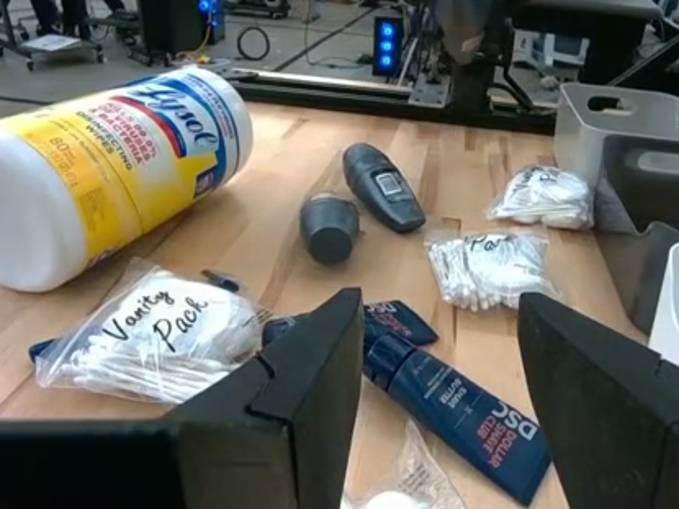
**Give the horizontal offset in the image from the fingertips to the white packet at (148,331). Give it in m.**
Left: 0.138 metres

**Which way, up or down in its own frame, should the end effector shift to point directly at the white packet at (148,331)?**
Down

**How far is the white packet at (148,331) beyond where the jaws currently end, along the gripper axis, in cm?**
14.0 centimetres

